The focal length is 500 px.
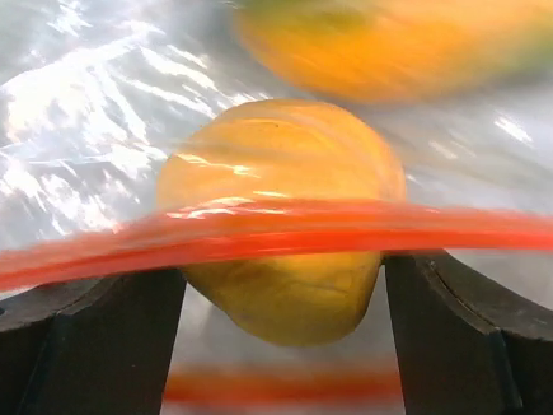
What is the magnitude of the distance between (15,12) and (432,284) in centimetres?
18.7

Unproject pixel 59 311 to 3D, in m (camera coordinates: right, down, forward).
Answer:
(-0.033, 0.016, 0.080)

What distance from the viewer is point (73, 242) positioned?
178mm

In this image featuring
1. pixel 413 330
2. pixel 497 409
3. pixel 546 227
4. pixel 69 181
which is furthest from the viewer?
pixel 69 181

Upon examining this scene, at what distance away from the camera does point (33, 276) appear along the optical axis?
176mm

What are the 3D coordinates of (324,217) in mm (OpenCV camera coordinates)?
(12, 2, 120)

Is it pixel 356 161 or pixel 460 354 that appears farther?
pixel 356 161

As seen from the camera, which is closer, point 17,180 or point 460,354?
point 460,354

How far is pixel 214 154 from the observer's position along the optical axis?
0.424ft

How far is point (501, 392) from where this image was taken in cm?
6.2

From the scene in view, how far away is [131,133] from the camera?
0.590 ft

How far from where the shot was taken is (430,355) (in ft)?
0.319

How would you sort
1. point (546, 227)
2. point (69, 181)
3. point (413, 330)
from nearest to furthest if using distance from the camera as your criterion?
point (413, 330) < point (546, 227) < point (69, 181)

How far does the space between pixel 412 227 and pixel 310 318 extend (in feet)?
0.134

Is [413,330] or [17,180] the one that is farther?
[17,180]

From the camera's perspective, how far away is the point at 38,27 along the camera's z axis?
19.0 centimetres

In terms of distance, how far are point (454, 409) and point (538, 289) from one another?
90 millimetres

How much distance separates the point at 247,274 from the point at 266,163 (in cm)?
2.8

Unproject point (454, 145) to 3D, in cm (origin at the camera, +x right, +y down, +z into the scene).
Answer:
(5.9, -2.0, 16.2)

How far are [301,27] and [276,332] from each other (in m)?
0.087

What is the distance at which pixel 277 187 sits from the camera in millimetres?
123

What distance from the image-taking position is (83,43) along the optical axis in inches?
7.34

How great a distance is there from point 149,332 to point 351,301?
0.155 ft
